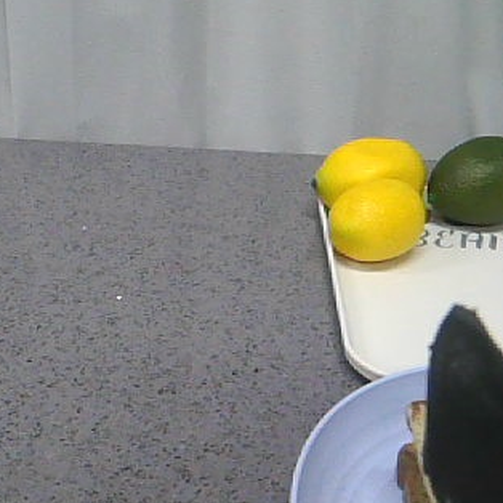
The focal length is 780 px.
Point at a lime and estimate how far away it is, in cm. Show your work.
Location: (487, 178)
Endpoints: (484, 136), (484, 225)
Size in pixels = 225 - 136 = 89 px
True size ≈ 6.7 cm
Distance from the camera = focal length · true size / size in pixels = 780 · 6.7 / 89 = 58.7 cm
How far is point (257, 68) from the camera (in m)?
0.724
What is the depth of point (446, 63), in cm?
71.2
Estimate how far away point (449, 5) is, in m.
0.688
